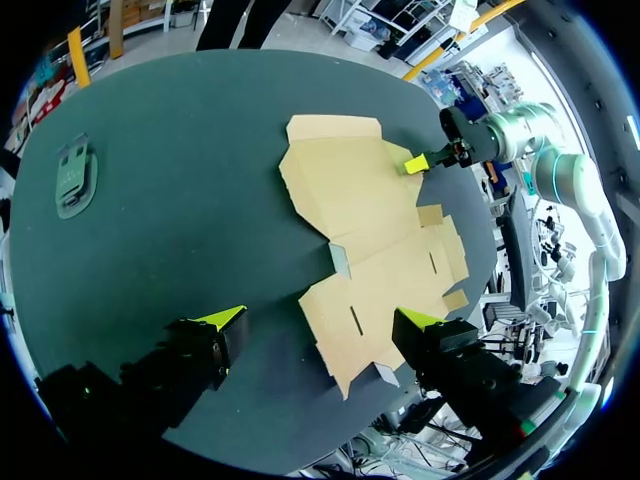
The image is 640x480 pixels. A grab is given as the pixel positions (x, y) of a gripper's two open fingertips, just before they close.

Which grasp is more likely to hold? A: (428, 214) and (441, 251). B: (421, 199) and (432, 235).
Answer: B

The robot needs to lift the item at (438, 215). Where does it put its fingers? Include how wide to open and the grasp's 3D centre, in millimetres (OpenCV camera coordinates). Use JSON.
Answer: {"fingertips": [[420, 197], [434, 235]], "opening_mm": 71, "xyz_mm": [184, -31, 332]}

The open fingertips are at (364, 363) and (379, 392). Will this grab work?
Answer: No

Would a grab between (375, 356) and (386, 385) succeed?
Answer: Yes

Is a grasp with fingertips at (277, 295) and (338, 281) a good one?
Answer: No

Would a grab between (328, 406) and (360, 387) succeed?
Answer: No

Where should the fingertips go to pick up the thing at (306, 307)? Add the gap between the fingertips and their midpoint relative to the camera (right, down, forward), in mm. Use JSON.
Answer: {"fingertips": [[293, 347], [348, 346]], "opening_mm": 68, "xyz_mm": [1, 125, 211]}

